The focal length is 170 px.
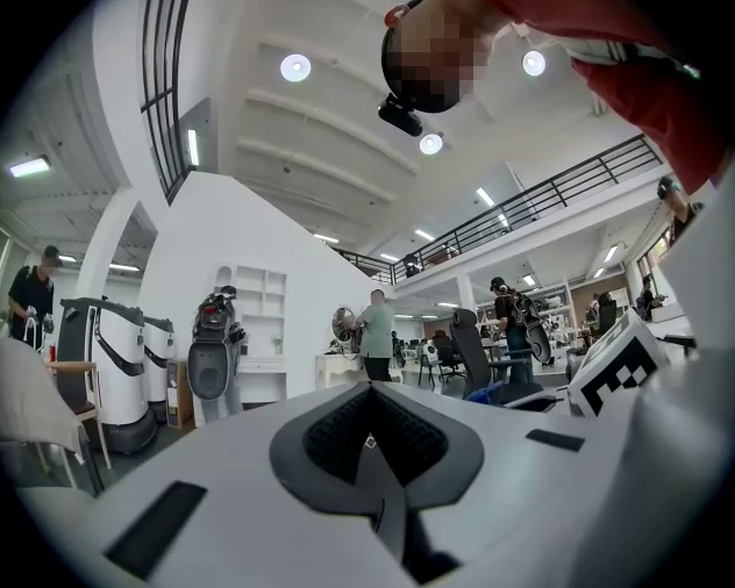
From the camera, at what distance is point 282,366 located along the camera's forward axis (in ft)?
5.880

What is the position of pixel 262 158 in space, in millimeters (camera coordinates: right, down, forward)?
(-3144, -4046, 3997)

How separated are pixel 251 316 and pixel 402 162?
18.238 ft

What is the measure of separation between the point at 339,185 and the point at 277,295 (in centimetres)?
485.3

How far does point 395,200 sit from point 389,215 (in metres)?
0.717

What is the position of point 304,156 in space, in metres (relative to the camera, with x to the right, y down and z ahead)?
(-1.893, -4.116, 4.276)

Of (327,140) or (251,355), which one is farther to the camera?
(327,140)

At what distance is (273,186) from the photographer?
5.036m

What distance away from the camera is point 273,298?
2.245 meters

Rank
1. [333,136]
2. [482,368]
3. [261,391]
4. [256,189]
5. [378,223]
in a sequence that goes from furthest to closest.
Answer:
[378,223], [256,189], [333,136], [261,391], [482,368]

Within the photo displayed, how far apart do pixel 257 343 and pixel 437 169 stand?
20.297 feet

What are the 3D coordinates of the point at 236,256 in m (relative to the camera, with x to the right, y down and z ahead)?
(-1.817, -0.523, 2.087)

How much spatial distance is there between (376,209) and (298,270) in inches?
202.61

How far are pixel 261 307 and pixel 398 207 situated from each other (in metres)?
5.970

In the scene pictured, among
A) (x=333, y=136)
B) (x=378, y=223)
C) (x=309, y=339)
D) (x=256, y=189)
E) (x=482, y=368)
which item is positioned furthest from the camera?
(x=378, y=223)

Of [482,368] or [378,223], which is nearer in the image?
[482,368]

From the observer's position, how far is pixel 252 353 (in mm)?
1923

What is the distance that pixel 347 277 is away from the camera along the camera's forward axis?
10.655 feet

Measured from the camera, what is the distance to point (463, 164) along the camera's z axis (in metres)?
4.092

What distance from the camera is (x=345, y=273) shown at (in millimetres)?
3244

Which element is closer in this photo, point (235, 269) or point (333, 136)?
point (235, 269)

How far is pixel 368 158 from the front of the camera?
4.591 m

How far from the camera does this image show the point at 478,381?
1114 millimetres
